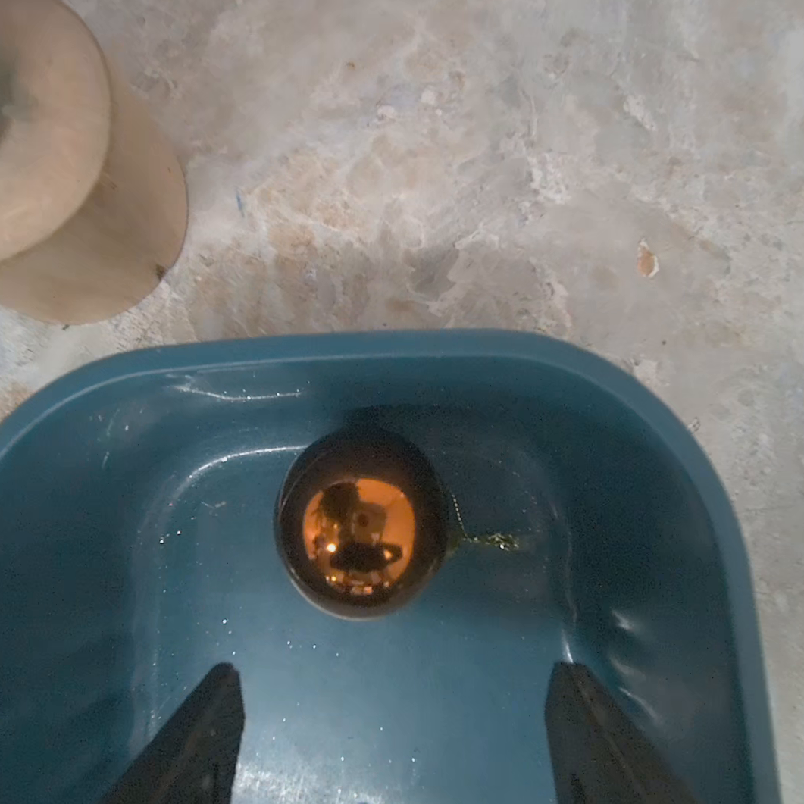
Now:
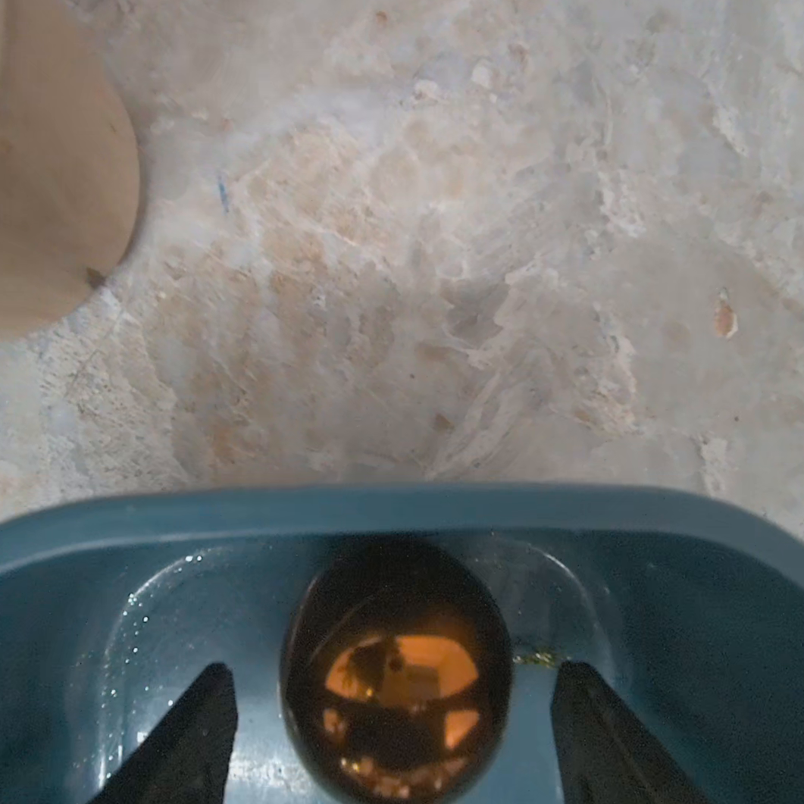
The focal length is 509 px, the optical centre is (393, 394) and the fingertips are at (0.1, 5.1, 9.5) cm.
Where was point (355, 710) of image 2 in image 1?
[327, 534]
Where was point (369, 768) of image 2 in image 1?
[342, 577]
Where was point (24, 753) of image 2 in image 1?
[107, 591]
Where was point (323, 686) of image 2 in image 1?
[300, 514]
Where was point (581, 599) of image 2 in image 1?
[526, 489]
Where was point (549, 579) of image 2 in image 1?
[500, 474]
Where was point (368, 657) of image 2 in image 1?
[337, 496]
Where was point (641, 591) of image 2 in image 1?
[566, 470]
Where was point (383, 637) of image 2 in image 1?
[347, 480]
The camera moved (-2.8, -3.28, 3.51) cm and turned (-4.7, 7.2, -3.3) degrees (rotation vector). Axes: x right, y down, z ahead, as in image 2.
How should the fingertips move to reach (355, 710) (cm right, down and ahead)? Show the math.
Same point in image 1: (327, 534)
Lens distortion: small
Corrected for the turn = (327, 534) rotated by (4.7, -7.2, 3.3) degrees = (256, 487)
Parallax in y = 487 - 710 = -223 px
Pixels from centre = 487 - 394 = 93 px
Depth = (focal length · move down - pixels from centre · move ahead) / parallax = (509 · (-3.28) - 93 · 3.51) / (-223) = (-1669.52 - 326.43) / (-223) = -1995.95 / (-223) = 9.0 cm
Right of the camera ≈ -0.7 cm
Down from the camera ≈ 5.2 cm
Offset = (right, down, depth) - fingertips = (-0.7, 5.2, 9.0) - (0.1, 5.1, 9.5) = (-0.8, 0.1, -0.5) cm
Between the fingers? yes
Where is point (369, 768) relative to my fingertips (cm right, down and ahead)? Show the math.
Same point in image 1: (342, 577)
Lens distortion: small
Corrected for the turn = (342, 577) rotated by (4.7, -7.2, 3.3) degrees = (269, 529)
Parallax in y = 529 - 768 = -239 px
Pixels from centre = 529 - 394 = 135 px
Depth = (focal length · move down - pixels from centre · move ahead) / parallax = (509 · (-3.28) - 135 · 3.51) / (-239) = (-1669.52 - 473.85) / (-239) = -2143.37 / (-239) = 9.0 cm
Right of the camera ≈ -0.4 cm
Down from the camera ≈ 6.1 cm
Offset = (right, down, depth) - fingertips = (-0.4, 6.1, 9.0) - (0.1, 5.1, 9.5) = (-0.5, 1.0, -0.5) cm
Between the fingers? yes
